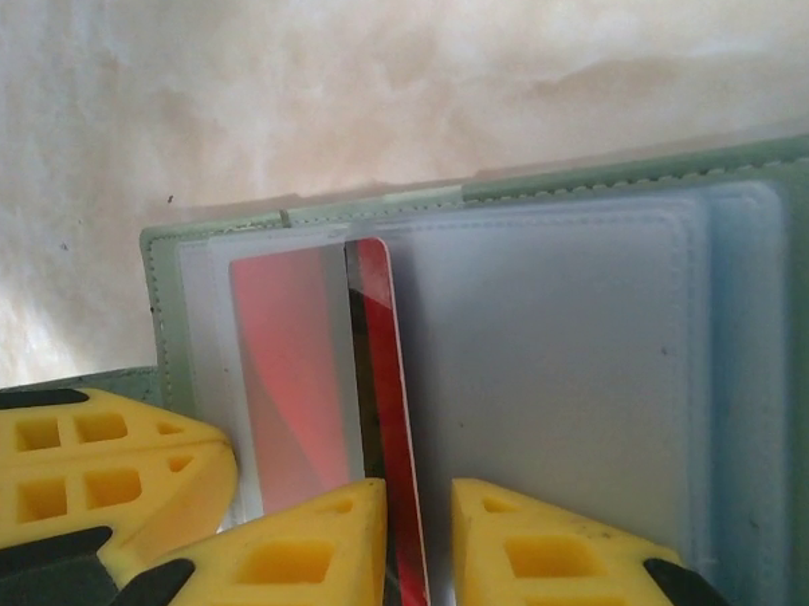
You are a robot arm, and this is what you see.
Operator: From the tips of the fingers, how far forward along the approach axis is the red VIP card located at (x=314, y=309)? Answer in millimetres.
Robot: 25 millimetres in the pointing direction.
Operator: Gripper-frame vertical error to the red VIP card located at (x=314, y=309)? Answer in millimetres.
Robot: It's 26 millimetres up.
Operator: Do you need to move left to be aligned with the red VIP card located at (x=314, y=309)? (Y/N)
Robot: Y
